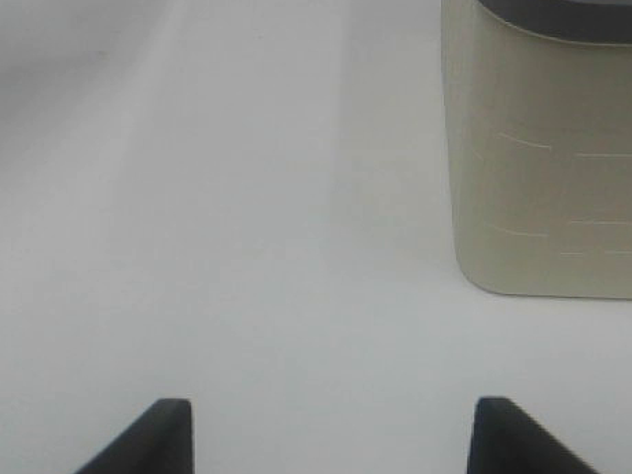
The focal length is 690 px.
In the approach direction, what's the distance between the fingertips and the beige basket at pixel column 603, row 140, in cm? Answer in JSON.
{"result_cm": 21.7}
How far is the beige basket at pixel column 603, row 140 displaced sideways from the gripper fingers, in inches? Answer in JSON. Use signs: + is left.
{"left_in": -5.2}
